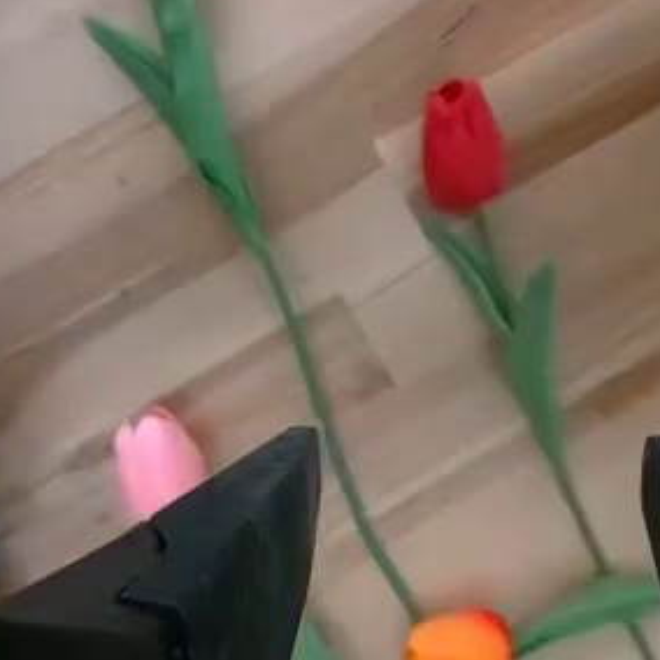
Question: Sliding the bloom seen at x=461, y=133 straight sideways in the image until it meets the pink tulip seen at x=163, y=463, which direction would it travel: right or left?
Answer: Left.

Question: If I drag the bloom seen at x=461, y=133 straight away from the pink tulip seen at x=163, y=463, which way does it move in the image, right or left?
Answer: Right.

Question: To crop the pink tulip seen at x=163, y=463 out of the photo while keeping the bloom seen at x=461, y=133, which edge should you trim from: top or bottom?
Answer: Bottom.

